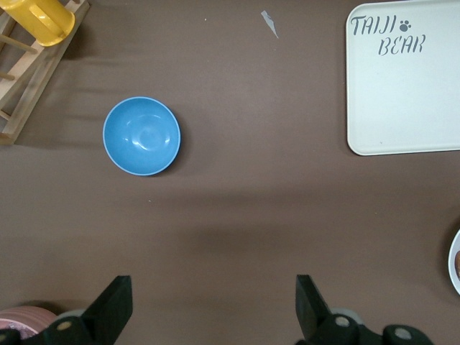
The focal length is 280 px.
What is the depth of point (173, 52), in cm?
50.6
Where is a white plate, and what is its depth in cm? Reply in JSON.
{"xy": [403, 93], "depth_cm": 50.6}
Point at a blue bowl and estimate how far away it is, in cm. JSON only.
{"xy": [141, 132], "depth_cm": 51.2}
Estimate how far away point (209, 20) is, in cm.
49.8
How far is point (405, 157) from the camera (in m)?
0.521
